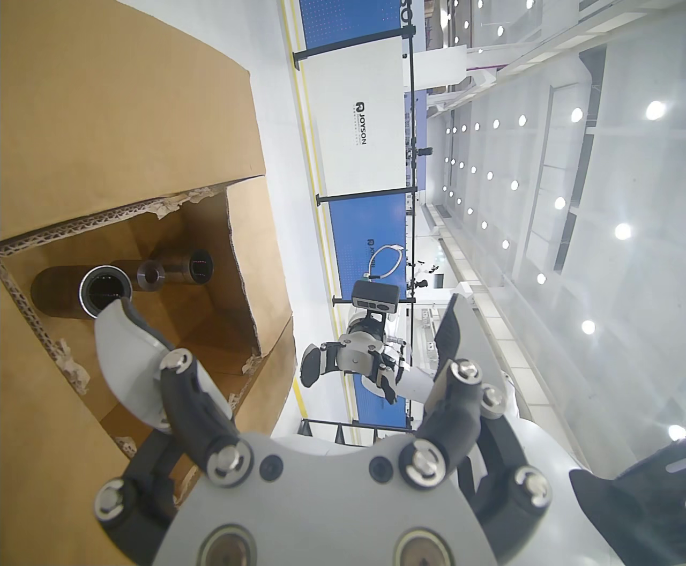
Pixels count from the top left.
The scene depth at the dark cylinder located at 80,292 is 8.0 inches.
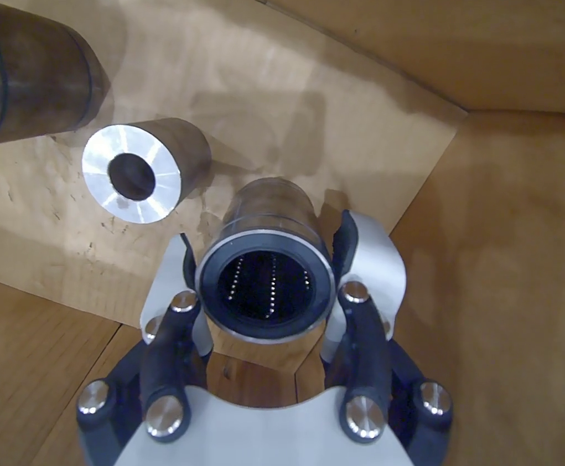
The scene depth at the shorter aluminium sleeve located at 136,180 is 4.2 inches.
